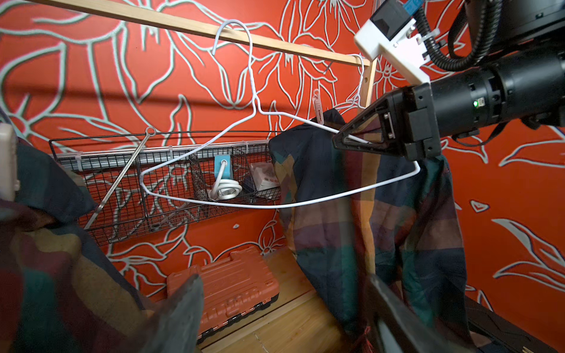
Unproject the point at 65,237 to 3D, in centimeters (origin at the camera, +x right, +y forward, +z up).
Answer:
(-20.7, 19.6, -5.5)

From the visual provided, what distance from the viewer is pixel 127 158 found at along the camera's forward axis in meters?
0.432

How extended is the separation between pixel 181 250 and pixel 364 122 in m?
0.589

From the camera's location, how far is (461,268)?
0.374 metres

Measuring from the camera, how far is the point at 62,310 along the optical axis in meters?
0.166

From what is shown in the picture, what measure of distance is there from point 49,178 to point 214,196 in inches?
9.95

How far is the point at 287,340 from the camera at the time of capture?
487 mm

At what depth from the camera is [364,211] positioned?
406mm

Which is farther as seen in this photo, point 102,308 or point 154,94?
point 154,94

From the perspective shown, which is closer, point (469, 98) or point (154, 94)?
point (469, 98)

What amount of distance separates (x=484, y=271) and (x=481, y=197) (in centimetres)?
21.9

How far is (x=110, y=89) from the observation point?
15.96 inches

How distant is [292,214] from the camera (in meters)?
0.463

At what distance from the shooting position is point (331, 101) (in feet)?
2.484

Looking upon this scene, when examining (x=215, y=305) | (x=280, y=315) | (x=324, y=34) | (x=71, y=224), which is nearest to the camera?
(x=71, y=224)

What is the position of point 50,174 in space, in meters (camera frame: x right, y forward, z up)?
(-0.189, 0.166, 0.001)

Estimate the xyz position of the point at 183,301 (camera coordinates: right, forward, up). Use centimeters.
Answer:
(-3.8, 7.9, -4.5)

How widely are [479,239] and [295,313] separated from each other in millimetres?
605

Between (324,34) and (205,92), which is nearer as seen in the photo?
(205,92)

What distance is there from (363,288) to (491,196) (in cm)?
49.7

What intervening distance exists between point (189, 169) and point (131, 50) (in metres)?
0.265

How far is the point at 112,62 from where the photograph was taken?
0.394 meters

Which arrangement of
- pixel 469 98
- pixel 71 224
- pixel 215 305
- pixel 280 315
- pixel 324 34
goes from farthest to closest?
pixel 324 34 → pixel 280 315 → pixel 215 305 → pixel 71 224 → pixel 469 98
